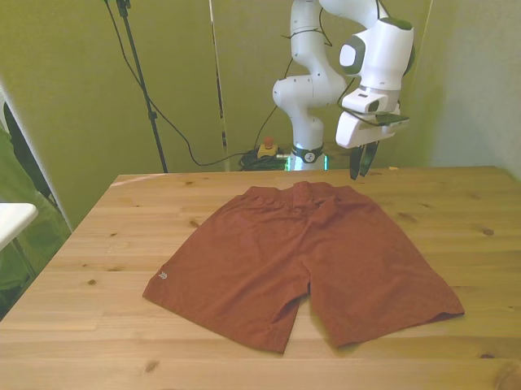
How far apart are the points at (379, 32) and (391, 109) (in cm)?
15.6
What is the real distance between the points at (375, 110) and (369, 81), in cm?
6.4
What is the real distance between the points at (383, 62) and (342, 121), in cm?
13.6
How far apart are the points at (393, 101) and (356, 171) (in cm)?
18.2
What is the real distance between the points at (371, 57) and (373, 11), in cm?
22.9
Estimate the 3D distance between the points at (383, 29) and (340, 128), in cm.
20.4
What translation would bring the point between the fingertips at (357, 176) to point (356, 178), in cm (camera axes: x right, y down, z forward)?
-1.0, 0.5, -2.0
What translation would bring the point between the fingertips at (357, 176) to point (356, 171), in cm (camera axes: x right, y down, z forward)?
-1.3, -1.0, -2.9
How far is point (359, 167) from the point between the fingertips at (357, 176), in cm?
4.1
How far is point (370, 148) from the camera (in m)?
0.769
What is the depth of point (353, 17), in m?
0.826
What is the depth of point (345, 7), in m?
0.806
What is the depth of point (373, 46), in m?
0.644
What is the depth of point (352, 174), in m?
0.787
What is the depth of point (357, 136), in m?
0.695
